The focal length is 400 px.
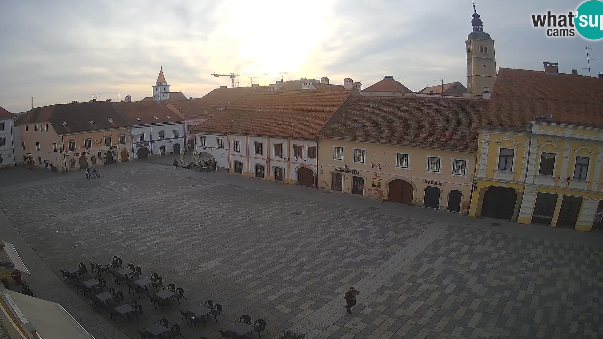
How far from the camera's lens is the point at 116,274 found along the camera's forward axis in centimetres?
1976

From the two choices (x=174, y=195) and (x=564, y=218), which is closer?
(x=564, y=218)

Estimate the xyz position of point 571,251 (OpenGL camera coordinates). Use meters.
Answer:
(15.52, -4.69, -22.93)

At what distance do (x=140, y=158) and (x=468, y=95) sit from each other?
4509cm

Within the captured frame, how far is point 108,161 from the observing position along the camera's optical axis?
181 ft

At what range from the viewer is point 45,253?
24.1 meters

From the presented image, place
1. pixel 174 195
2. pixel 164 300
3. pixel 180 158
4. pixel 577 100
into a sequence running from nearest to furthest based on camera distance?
pixel 164 300
pixel 577 100
pixel 174 195
pixel 180 158

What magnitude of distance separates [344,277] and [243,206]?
572 inches

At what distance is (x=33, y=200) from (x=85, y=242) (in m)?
15.5

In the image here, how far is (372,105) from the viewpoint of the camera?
37662mm

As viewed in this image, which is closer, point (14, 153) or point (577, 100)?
point (577, 100)

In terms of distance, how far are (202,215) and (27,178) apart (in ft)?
96.6

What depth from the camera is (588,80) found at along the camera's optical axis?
29.3 m

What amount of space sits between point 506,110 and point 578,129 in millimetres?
4573

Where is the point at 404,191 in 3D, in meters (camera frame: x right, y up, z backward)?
(8.46, -1.80, -33.01)

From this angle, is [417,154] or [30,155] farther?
[30,155]

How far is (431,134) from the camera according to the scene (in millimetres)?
31175

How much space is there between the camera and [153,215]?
30.9m

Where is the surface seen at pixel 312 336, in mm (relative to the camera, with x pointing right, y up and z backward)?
(409, -6423, -15424)

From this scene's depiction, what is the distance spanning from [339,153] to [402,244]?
44.5 feet

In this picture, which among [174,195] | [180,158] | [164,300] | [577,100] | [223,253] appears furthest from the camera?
[180,158]

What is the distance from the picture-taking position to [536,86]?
2988cm

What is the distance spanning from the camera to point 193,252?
77.4 feet
